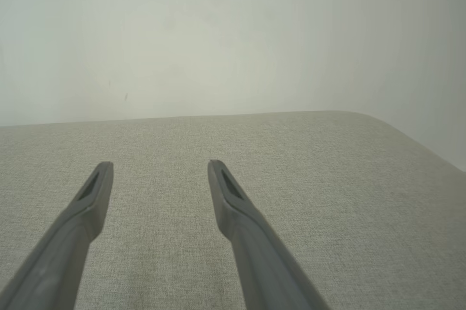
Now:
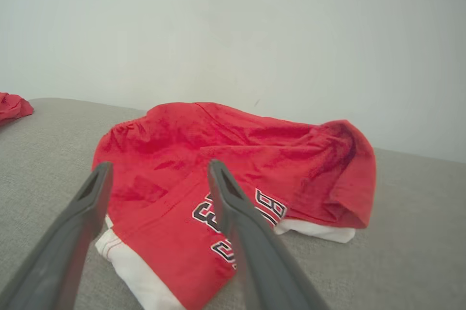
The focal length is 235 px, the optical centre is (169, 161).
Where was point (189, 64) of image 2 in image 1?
[50, 74]
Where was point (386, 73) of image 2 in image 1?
[213, 58]
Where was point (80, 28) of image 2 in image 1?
out of view
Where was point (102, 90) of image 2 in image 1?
out of view
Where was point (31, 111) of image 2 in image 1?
out of view
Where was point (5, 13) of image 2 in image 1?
out of view
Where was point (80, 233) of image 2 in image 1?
on the gripper
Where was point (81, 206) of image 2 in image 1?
on the gripper
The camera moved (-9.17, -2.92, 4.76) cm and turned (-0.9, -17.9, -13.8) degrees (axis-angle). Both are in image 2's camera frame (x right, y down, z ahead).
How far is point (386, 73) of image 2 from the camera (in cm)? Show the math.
Match in image 1: (213, 58)
Lens distortion: too large to triangulate
Estimated depth: about 41.4 cm
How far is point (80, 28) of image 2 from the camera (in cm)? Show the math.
Match in image 1: out of view, so can't triangulate
Estimated depth: about 63.7 cm
